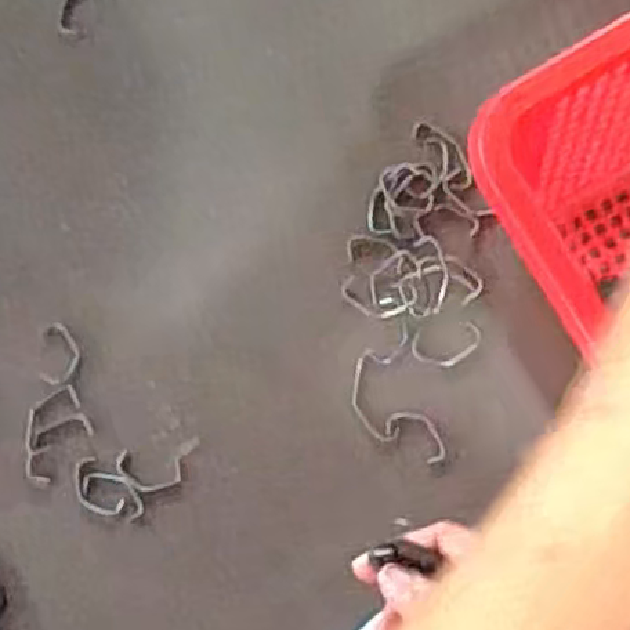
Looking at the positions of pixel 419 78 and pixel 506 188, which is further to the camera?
pixel 419 78

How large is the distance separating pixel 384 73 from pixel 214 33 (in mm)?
92

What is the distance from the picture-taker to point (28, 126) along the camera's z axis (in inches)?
20.20

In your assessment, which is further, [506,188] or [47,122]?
[47,122]

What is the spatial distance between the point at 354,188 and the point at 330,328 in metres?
0.073

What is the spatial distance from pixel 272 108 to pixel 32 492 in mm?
232

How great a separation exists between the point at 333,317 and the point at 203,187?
9.6 centimetres

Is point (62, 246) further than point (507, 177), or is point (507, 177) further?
point (62, 246)

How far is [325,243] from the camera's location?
0.496m

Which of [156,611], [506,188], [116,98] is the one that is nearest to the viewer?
[506,188]

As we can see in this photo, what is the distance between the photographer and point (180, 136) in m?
0.511

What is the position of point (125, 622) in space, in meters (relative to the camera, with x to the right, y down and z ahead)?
(-0.093, 0.151, 0.467)

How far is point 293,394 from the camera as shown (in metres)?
0.484

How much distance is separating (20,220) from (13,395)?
0.092m

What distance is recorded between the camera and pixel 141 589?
0.470 metres

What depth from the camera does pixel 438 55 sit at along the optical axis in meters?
0.509

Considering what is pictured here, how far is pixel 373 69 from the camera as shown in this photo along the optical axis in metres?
0.509

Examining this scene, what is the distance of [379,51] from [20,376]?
24.7 cm

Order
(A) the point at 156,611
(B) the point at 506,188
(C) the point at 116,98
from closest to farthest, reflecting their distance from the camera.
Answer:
(B) the point at 506,188
(A) the point at 156,611
(C) the point at 116,98

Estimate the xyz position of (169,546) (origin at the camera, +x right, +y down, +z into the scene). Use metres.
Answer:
(-0.072, 0.114, 0.473)

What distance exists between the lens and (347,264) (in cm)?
49.4

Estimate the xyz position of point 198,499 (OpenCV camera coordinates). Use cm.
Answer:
(-5.8, 9.1, 47.6)

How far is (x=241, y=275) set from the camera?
19.49 inches
